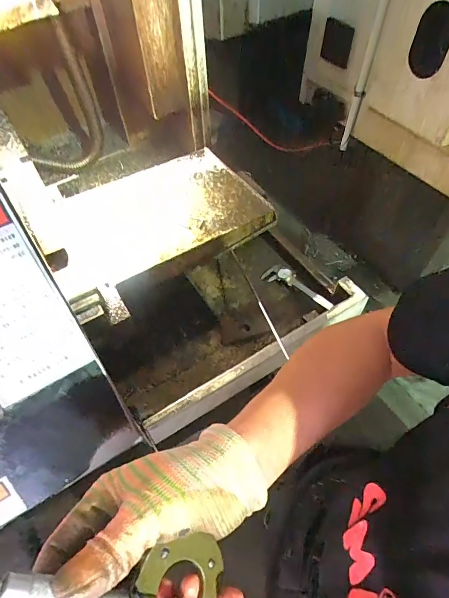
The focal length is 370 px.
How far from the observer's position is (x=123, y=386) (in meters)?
0.872

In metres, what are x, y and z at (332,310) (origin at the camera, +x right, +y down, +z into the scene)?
(0.241, 0.026, 0.832)

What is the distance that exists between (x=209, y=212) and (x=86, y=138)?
2.368 ft

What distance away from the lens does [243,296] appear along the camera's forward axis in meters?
1.004

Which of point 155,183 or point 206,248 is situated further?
point 155,183

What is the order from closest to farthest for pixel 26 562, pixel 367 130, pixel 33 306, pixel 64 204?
pixel 33 306, pixel 26 562, pixel 64 204, pixel 367 130

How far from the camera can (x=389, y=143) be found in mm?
1191

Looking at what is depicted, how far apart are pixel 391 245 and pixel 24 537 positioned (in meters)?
1.912

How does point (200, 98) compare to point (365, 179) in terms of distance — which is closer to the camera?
point (200, 98)

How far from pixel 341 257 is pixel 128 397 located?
4.698 feet

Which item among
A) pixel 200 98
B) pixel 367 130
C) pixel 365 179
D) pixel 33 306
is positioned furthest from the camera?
pixel 365 179

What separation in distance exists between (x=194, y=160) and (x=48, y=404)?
0.803m

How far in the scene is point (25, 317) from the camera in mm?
338

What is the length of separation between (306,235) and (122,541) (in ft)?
6.028

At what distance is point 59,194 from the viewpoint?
0.919m

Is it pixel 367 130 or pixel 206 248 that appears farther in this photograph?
pixel 367 130

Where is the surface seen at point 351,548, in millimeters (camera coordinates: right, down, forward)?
(115, 228, 336)

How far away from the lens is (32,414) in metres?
0.346

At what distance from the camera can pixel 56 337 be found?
13.80 inches

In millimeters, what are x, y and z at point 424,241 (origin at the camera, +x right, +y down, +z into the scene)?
(988, -283, 1858)

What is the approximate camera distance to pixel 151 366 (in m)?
0.899

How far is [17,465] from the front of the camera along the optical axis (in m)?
0.344

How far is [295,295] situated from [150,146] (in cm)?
74.9
